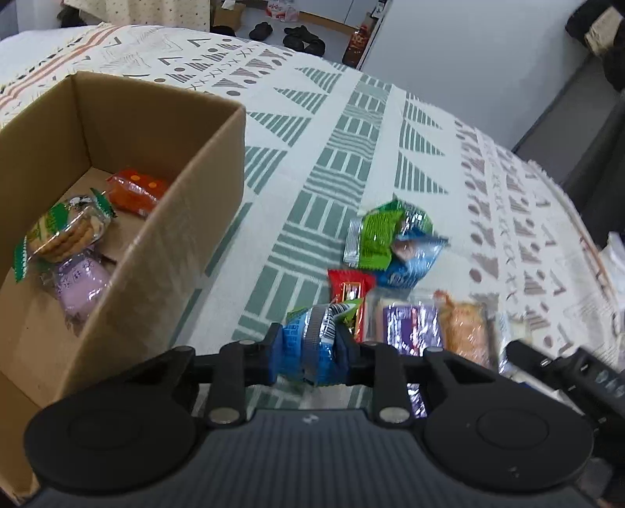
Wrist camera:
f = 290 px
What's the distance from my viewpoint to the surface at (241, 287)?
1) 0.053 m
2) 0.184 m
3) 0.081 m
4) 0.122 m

2) 0.184 m

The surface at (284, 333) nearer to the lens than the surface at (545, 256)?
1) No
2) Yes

2) Yes

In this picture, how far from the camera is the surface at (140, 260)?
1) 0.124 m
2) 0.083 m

2) 0.083 m

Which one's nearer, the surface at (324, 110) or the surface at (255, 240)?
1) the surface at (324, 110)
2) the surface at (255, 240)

2) the surface at (255, 240)

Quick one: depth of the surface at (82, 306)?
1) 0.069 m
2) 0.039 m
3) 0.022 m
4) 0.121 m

4) 0.121 m

